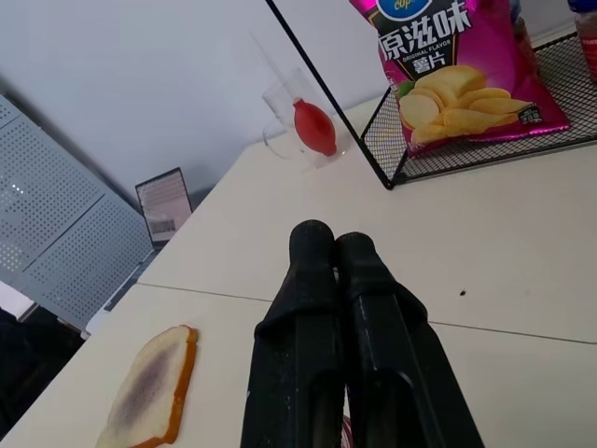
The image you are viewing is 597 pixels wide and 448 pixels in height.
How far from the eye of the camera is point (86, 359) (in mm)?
548

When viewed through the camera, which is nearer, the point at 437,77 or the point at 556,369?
the point at 556,369

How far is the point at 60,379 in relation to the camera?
0.554 metres

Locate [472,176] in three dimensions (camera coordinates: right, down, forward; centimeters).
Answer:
(15.7, -4.3, 32.2)

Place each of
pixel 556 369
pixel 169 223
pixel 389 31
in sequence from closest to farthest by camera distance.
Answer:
pixel 556 369 < pixel 389 31 < pixel 169 223

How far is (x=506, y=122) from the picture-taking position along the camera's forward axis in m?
0.304

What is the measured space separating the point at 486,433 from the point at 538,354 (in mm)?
50

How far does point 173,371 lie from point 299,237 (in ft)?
1.065

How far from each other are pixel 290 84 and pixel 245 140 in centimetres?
37.2

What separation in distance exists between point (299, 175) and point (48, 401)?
0.487 metres

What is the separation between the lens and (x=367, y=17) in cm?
30.1

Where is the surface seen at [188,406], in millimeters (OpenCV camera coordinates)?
(-95, 163, 330)

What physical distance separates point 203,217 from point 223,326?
0.336 meters

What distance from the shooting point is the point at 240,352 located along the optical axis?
0.343 meters

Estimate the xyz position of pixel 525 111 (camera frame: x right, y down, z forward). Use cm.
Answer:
(18.5, -9.1, 29.0)

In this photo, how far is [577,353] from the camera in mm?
182

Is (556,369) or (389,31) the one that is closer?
(556,369)

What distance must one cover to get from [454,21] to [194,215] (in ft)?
1.888

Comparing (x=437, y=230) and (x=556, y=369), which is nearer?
(x=556, y=369)

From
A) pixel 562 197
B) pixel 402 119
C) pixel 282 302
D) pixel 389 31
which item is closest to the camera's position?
pixel 282 302

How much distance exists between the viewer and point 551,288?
0.697ft

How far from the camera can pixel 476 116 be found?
0.308 meters

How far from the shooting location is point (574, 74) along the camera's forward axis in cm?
33.2
